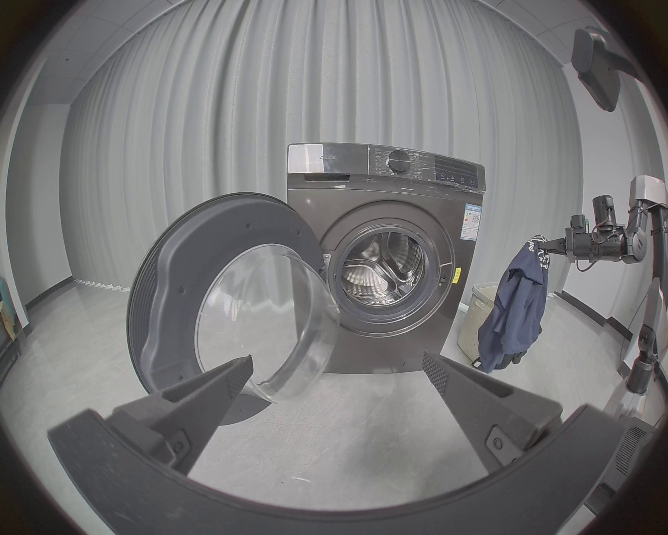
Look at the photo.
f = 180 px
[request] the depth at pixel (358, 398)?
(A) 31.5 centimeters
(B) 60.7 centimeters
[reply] B
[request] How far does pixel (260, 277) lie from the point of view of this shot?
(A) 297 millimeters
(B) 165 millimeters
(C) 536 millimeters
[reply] A
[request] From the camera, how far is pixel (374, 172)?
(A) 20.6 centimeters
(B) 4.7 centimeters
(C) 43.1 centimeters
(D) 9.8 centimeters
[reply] C
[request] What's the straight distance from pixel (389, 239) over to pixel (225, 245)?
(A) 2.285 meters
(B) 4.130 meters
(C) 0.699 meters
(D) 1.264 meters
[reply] C
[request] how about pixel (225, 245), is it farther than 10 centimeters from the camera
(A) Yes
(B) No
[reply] A
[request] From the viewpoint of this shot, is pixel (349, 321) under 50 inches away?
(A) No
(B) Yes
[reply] B
